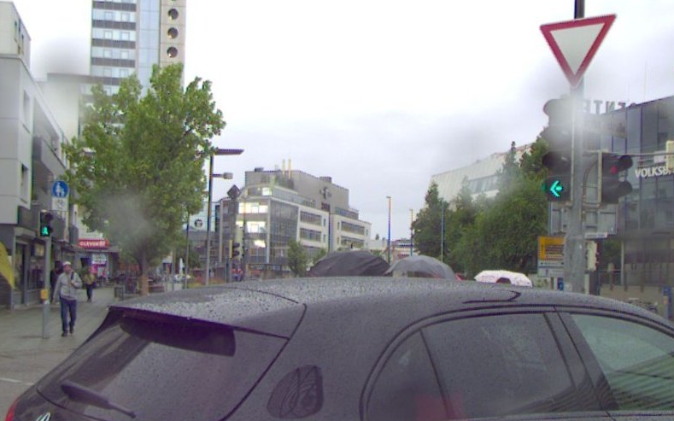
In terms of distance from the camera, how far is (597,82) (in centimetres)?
943

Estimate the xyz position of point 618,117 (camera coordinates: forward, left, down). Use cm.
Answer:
(986, -315, -99)

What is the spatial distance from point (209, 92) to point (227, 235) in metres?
5.95

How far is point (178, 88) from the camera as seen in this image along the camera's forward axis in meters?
30.2

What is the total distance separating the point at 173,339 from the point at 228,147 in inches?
1190

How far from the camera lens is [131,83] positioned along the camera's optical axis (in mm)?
31994

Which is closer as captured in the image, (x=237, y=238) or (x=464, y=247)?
(x=237, y=238)

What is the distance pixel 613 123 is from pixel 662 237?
48769mm

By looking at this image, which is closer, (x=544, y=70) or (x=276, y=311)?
(x=276, y=311)

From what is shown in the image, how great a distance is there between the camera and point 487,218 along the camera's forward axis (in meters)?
70.8

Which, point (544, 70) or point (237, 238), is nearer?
point (544, 70)

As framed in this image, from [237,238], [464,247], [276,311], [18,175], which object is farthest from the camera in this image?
[464,247]

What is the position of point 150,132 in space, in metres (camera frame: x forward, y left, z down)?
(30.28, 6.81, -2.70)

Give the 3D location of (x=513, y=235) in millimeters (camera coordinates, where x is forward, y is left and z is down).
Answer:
(68891, -14029, 1991)

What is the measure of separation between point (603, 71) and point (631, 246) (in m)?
57.1

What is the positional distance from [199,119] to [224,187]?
3100 mm

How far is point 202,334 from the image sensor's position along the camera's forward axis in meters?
2.18

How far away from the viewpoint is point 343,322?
2564 millimetres

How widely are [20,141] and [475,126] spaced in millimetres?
26303

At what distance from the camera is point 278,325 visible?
2.39 metres

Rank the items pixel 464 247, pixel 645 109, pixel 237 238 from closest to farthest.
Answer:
pixel 645 109, pixel 237 238, pixel 464 247

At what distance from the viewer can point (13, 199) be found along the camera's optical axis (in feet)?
100

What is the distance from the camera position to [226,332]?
228cm
